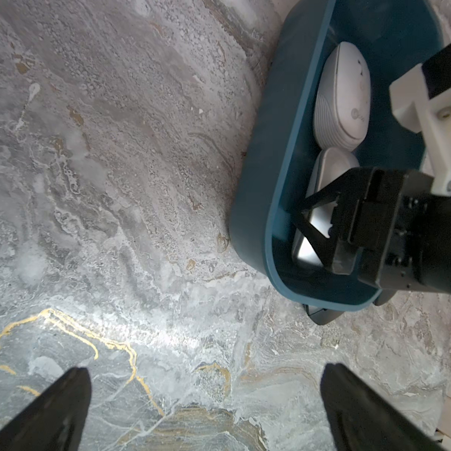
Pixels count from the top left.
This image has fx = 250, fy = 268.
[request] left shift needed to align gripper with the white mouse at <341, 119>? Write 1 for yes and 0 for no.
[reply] 0
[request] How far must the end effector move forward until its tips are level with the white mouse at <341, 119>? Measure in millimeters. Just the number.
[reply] 170
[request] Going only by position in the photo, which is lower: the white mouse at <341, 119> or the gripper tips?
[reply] the gripper tips
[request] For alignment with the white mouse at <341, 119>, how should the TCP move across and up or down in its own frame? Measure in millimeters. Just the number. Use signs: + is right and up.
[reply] 116, 70
